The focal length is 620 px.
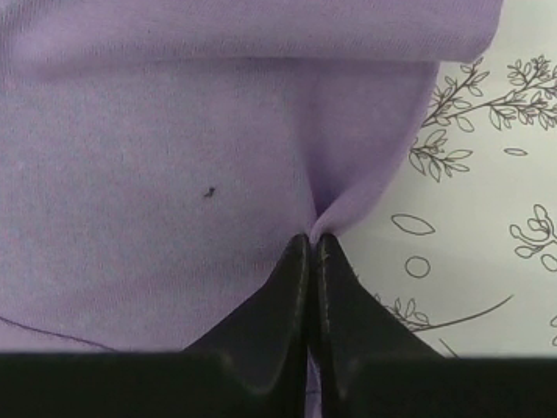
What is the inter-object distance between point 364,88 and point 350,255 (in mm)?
42

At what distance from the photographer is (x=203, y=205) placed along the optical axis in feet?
0.487

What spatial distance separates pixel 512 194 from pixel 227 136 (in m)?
0.073

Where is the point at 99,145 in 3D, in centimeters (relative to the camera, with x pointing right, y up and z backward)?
(-4.1, 1.5, -14.5)

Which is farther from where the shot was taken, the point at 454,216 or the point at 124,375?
the point at 454,216

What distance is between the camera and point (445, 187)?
0.151m

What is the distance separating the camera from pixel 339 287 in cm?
10.8

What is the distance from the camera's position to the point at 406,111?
144mm

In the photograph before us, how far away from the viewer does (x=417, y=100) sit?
0.143 m

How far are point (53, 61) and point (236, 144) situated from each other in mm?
44

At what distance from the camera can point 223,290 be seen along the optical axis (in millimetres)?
155

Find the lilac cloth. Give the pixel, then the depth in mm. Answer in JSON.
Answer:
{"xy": [163, 70], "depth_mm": 141}

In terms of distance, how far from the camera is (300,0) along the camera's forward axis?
0.439 ft

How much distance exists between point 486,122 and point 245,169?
0.197ft

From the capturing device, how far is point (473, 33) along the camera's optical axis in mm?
135

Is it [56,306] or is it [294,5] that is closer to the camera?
[294,5]

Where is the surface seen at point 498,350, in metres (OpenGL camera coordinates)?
(0.058, -0.037, -0.161)

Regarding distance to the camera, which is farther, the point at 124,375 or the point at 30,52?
the point at 30,52
